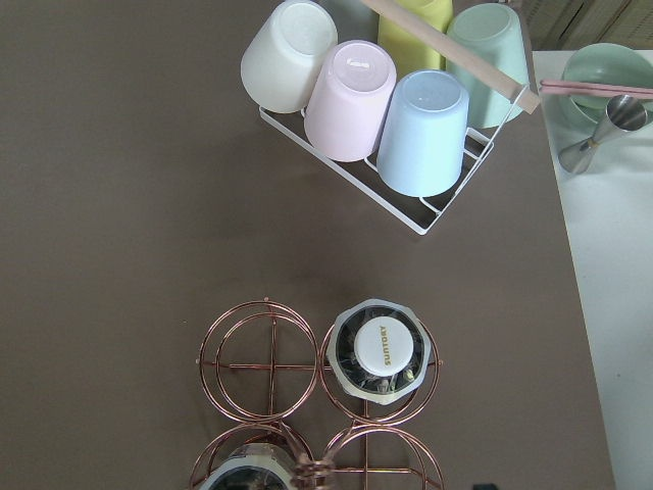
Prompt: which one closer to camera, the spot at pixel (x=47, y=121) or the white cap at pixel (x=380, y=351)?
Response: The white cap at pixel (x=380, y=351)

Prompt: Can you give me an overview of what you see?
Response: A white wire rack with a wooden handle holds upside-down pastel cups on a dark brown surface. Nearer to you is a copper-coloured wire rack of rings with bottles in it. On a pale surface to the right are green bowls, pink chopsticks and a metal double-ended cup.

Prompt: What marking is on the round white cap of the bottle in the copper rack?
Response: It has the word SUNTORY printed in gold-coloured letters.

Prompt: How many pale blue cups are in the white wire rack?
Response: Just one.

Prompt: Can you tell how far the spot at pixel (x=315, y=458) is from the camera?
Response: 43.3 centimeters

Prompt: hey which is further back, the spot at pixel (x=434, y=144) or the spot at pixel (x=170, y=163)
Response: The spot at pixel (x=170, y=163)

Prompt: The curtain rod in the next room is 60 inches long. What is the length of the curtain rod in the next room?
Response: The curtain rod in the next room is 60 inches long.

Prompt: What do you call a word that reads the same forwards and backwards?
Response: It is called a palindrome.

